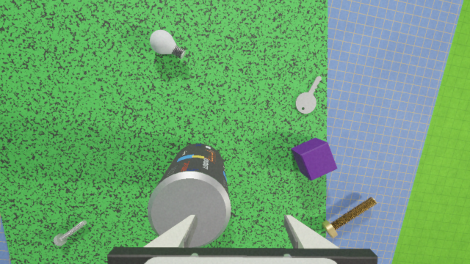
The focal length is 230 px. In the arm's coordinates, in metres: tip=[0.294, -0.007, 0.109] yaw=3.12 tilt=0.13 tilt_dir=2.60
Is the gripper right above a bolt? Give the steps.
Bolt: pixel (348, 216)
Where the gripper would land: (225, 153)
Error right in the picture ≈ 0.166 m
Error up in the picture ≈ -0.090 m
Picture right, in the arm's axes = (cos(yaw), sin(yaw)) = (cos(3.12), sin(3.12)) = (-1.000, 0.022)
Picture up, in the arm's axes = (-sin(yaw), cos(yaw)) = (-0.022, -1.000)
Move = error right × picture right + error up × picture up = 0.166 × (-1.000, 0.022) + (-0.090) × (-0.022, -1.000) = (-0.164, 0.094) m
Target = tip + move = (0.294, -0.007) + (-0.164, 0.094) = (0.130, 0.087) m
Length of the move = √((-0.164)² + 0.094²) = 0.189 m
Lined up (within 0.02 m)? 0.189 ≥ 0.02, so no
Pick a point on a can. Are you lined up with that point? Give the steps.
Can: pixel (192, 194)
Where the gripper would land: (225, 153)
Error right in the picture ≈ -0.032 m
Error up in the picture ≈ -0.002 m
Picture right, in the arm's axes = (cos(yaw), sin(yaw)) = (cos(3.12), sin(3.12)) = (-1.000, 0.022)
Picture up, in the arm's axes = (-sin(yaw), cos(yaw)) = (-0.022, -1.000)
Move = error right × picture right + error up × picture up = -0.032 × (-1.000, 0.022) + (-0.002) × (-0.022, -1.000) = (0.032, 0.001) m
Target = tip + move = (0.294, -0.007) + (0.032, 0.001) = (0.326, -0.006) m
Length of the move = √(0.032² + 0.001²) = 0.032 m
Lined up (within 0.02 m)? 0.032 ≥ 0.02, so no
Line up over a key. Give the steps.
Key: pixel (308, 99)
Where the gripper would land: (225, 153)
Error right in the picture ≈ 0.108 m
Error up in the picture ≈ 0.069 m
Picture right, in the arm's axes = (cos(yaw), sin(yaw)) = (cos(3.12), sin(3.12)) = (-1.000, 0.022)
Picture up, in the arm's axes = (-sin(yaw), cos(yaw)) = (-0.022, -1.000)
Move = error right × picture right + error up × picture up = 0.108 × (-1.000, 0.022) + 0.069 × (-0.022, -1.000) = (-0.110, -0.067) m
Target = tip + move = (0.294, -0.007) + (-0.110, -0.067) = (0.184, -0.074) m
Length of the move = √((-0.110)² + (-0.067)²) = 0.129 m
Lined up before the move (within 0.02 m)? 0.129 ≥ 0.02, so no
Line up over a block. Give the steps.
Block: pixel (314, 158)
Where the gripper would land: (225, 153)
Error right in the picture ≈ 0.104 m
Error up in the picture ≈ -0.001 m
Picture right, in the arm's axes = (cos(yaw), sin(yaw)) = (cos(3.12), sin(3.12)) = (-1.000, 0.022)
Picture up, in the arm's axes = (-sin(yaw), cos(yaw)) = (-0.022, -1.000)
Move = error right × picture right + error up × picture up = 0.104 × (-1.000, 0.022) + (-0.001) × (-0.022, -1.000) = (-0.104, 0.003) m
Target = tip + move = (0.294, -0.007) + (-0.104, 0.003) = (0.190, -0.004) m
Length of the move = √((-0.104)² + 0.003²) = 0.104 m
Lined up before the move (within 0.02 m)? 0.104 ≥ 0.02, so no
